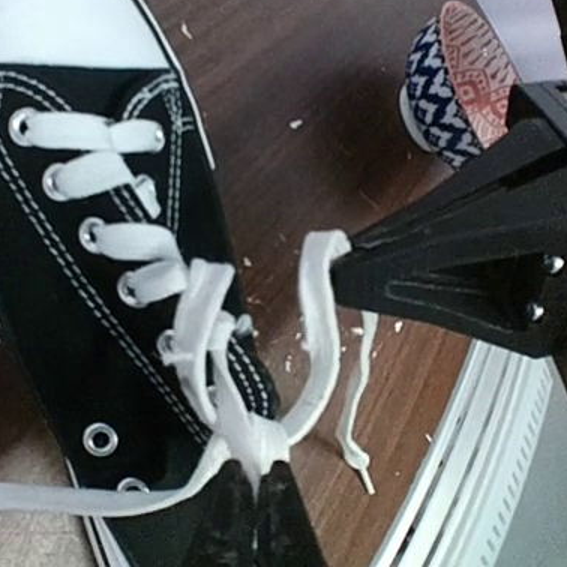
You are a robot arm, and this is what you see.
### Is the target, the black sneaker, left or right of where the fingers are?
Left

### What's the approach-axis offset to the black sneaker from the fingertips?
2.1 in

